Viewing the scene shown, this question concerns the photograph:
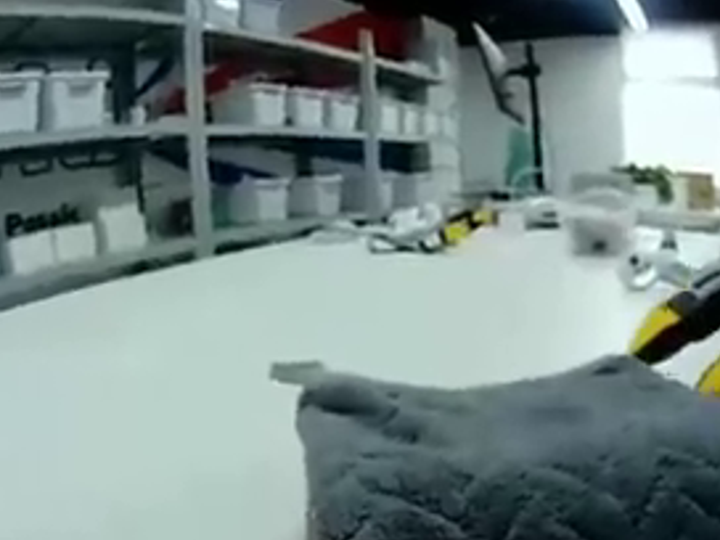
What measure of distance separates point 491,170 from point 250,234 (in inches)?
135.22

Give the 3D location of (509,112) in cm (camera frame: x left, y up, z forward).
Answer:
(-56.8, 62.9, 208.8)

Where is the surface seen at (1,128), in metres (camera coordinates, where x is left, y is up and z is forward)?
(1.331, 0.594, 1.764)

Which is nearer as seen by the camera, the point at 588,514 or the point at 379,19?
the point at 588,514

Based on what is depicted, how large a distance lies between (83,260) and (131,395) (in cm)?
216.4

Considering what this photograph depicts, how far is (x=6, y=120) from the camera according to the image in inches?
69.86

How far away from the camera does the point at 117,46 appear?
2704 mm

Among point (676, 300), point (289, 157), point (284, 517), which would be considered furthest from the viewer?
point (289, 157)

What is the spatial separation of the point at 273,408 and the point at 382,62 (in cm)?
394.1

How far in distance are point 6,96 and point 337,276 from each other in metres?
1.681

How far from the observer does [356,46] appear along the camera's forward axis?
4712mm

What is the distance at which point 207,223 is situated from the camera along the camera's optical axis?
2.646 m

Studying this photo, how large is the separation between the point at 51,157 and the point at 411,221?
2.186m

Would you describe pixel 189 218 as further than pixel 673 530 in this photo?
Yes

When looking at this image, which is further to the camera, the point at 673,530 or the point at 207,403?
the point at 207,403

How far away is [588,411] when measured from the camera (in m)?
0.202

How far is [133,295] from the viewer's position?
0.943 m

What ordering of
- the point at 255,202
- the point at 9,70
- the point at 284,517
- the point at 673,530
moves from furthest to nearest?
the point at 255,202, the point at 9,70, the point at 284,517, the point at 673,530

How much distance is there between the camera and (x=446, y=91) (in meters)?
5.084

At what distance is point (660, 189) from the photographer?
351.0 centimetres

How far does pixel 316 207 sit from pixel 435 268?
2585 millimetres

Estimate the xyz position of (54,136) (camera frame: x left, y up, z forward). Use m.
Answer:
(1.196, 0.577, 1.960)

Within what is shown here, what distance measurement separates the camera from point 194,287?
3.126ft
